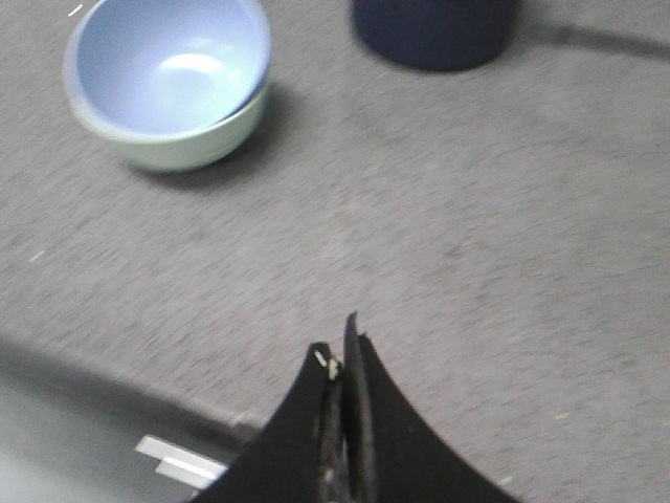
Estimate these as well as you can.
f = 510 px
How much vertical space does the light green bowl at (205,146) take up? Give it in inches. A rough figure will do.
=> around 2 in
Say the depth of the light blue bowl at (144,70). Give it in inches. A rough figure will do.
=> around 16 in
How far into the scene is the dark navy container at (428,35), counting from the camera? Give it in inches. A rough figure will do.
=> around 17 in
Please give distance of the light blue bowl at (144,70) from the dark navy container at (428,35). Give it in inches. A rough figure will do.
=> around 9 in
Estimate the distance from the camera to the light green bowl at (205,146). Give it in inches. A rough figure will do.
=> around 14 in
